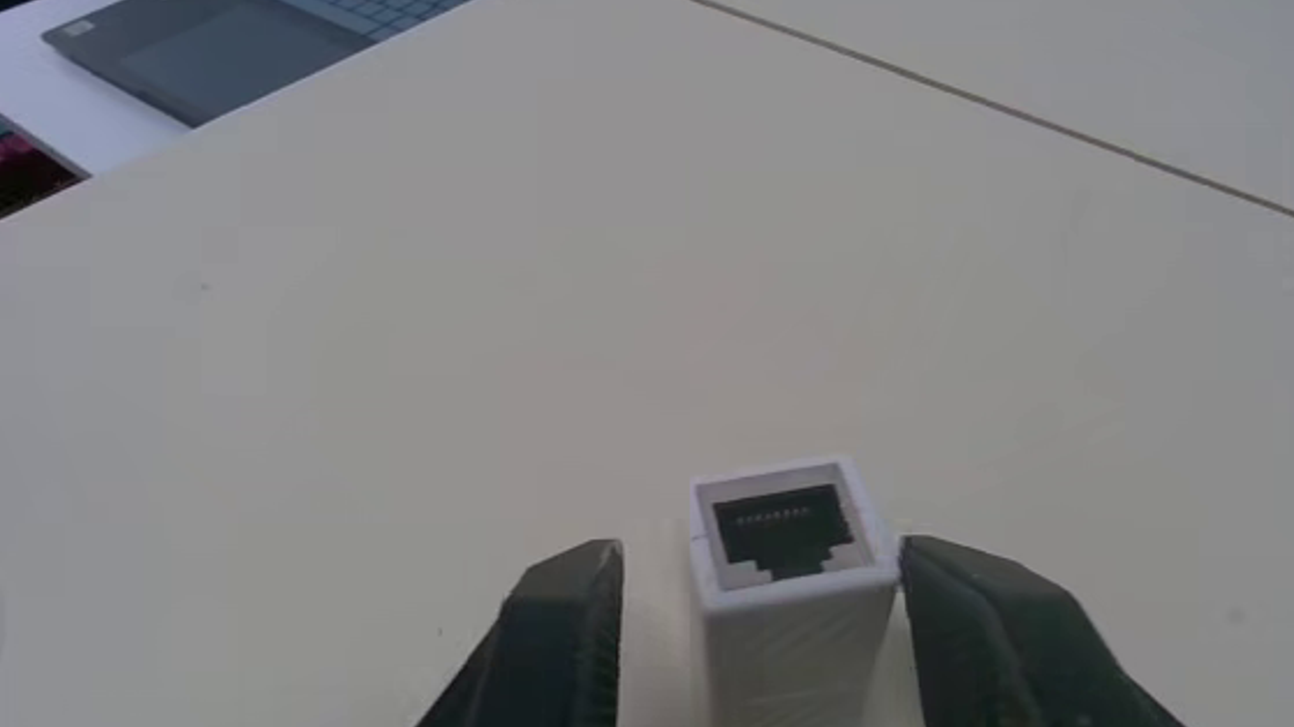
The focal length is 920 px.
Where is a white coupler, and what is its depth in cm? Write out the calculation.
Position in the image: (790, 603)
Endpoints: (702, 617), (893, 595)
Apparent span = √((893 − 702)² + (617 − 595)²) = 192 px
Real span ≈ 2.1 cm
Depth = focal length × real span ÷ apparent span = 920 × 2.1 ÷ 192 = 10.1 cm
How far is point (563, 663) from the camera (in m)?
0.071
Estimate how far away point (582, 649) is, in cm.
7.3
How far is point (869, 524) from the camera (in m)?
0.103
